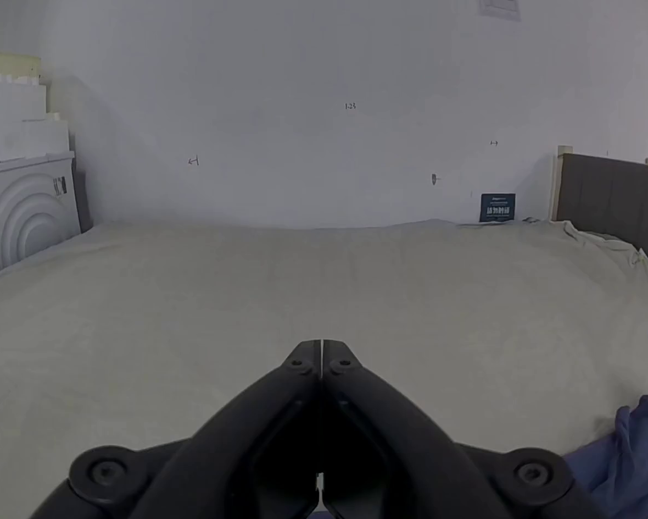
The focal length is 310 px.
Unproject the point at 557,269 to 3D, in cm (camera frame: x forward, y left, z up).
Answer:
(69.4, -62.6, -5.1)

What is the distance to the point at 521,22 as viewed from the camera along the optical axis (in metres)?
0.89

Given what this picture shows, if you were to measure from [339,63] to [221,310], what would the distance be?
0.97 m

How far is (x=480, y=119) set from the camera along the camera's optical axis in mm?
1073

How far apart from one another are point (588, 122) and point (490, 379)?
4.752 feet

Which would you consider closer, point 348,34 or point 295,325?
point 295,325

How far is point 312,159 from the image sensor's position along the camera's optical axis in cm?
115.1

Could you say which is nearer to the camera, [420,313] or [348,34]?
[420,313]

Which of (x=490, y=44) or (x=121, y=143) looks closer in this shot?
(x=490, y=44)

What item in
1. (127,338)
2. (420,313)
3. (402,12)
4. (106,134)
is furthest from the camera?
(106,134)

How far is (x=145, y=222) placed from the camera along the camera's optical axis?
1.18 metres

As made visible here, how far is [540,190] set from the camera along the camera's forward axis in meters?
1.17

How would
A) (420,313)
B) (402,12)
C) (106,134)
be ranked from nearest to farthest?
(420,313)
(402,12)
(106,134)

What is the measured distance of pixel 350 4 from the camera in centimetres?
91.1

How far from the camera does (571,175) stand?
974 mm

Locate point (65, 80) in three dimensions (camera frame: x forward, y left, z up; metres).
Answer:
(1.003, 1.299, 0.819)

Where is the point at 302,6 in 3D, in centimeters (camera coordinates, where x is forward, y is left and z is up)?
(91.7, 8.3, 95.5)

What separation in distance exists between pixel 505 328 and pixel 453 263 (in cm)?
31.3

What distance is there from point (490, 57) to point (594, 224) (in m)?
0.78

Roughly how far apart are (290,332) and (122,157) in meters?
1.19

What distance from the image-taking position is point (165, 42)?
37.81 inches

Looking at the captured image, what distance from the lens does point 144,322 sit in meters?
0.53

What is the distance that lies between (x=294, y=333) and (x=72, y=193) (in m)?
1.26
